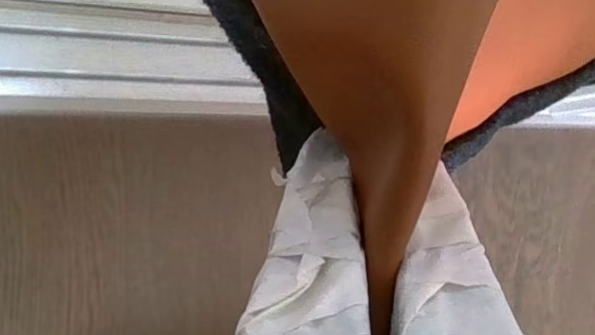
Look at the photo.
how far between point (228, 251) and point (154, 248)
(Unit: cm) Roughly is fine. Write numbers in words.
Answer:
Nine centimetres
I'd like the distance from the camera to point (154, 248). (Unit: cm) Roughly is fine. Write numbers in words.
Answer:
Seventy-seven centimetres
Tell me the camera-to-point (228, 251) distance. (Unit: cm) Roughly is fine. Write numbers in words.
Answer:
Seventy-nine centimetres
